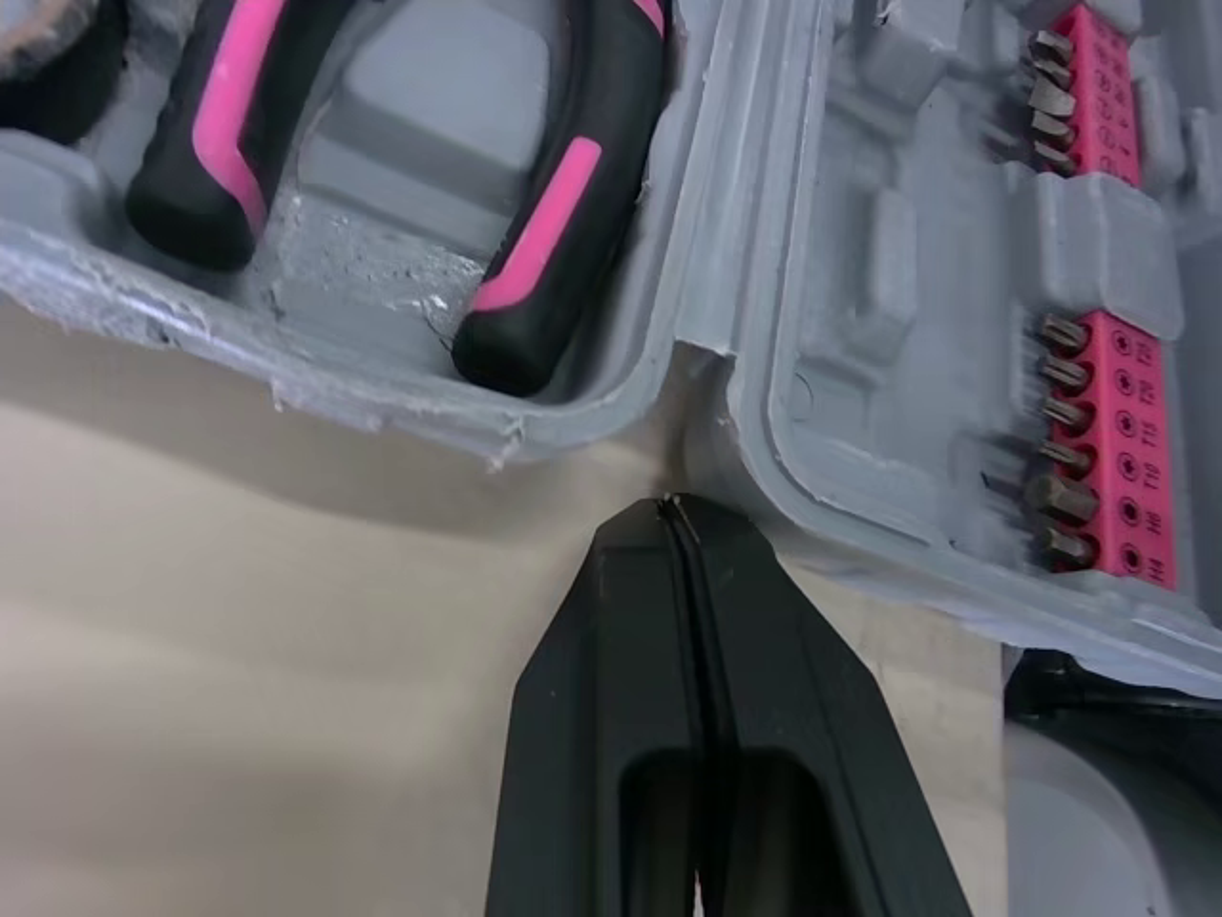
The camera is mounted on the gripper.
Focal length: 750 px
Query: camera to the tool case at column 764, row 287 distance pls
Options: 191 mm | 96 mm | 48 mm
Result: 96 mm
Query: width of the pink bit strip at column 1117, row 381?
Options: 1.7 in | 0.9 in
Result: 0.9 in
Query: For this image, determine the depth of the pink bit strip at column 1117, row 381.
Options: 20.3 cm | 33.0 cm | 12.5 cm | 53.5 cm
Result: 12.5 cm
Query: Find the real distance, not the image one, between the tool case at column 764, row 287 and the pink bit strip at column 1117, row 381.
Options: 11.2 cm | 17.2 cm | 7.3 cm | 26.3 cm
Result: 7.3 cm
